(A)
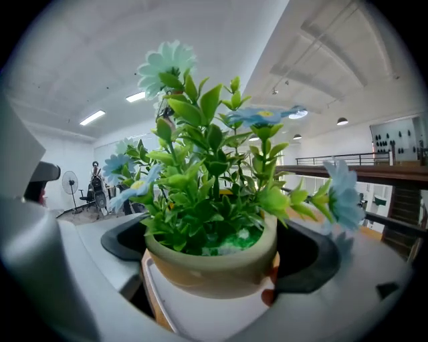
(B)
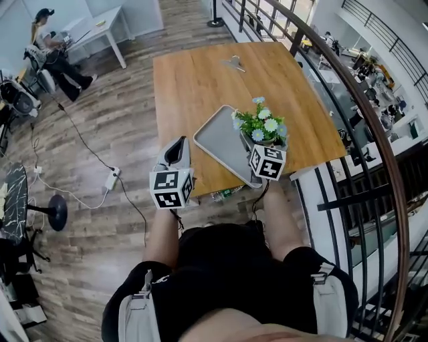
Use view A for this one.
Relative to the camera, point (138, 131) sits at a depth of 9.5 feet.
